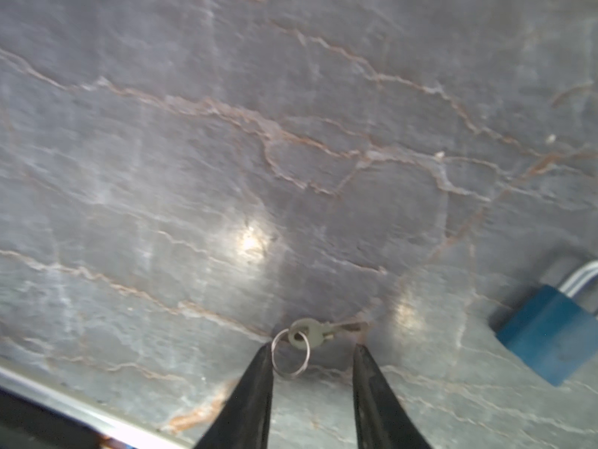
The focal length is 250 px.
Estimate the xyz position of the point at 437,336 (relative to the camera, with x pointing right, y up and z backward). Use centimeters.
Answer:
(5.2, -3.9, -9.3)

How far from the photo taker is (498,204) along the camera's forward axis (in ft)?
0.263

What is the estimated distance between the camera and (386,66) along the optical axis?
0.247 ft

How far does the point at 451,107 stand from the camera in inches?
2.97

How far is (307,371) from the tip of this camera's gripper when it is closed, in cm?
1.1

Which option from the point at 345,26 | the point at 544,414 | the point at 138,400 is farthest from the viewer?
the point at 138,400

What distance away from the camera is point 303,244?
9.2cm

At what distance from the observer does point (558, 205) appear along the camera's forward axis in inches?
3.07

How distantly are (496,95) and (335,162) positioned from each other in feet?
0.173

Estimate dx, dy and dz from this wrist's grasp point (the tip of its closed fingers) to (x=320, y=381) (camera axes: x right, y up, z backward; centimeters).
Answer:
(0.5, -1.2, -0.8)

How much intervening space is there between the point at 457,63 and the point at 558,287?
7.6 centimetres

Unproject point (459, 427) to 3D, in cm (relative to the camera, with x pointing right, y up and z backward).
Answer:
(6.5, -7.7, -10.1)

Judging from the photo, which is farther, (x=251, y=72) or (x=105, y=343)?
(x=105, y=343)

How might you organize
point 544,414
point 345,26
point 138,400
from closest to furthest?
1. point 345,26
2. point 544,414
3. point 138,400

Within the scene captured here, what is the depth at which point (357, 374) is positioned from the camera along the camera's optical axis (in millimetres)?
77

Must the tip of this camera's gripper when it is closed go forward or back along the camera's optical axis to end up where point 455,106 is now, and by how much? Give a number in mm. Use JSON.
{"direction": "back", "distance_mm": 21}

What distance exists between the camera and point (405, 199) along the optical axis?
8.4 cm

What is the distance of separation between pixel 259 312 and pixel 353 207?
5.2 centimetres

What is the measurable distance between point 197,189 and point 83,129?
0.145 ft

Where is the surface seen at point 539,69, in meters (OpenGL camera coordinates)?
(0.072, 0.044, -0.070)

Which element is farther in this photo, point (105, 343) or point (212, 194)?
point (105, 343)

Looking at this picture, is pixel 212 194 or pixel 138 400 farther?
pixel 138 400

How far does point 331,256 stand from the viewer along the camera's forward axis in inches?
3.59

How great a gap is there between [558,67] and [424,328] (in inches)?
3.52

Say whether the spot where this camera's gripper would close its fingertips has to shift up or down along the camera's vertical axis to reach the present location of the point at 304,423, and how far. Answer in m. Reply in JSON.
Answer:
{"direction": "down", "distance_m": 0.032}

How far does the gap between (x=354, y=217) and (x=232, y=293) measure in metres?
0.054

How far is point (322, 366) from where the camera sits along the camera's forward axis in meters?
0.102
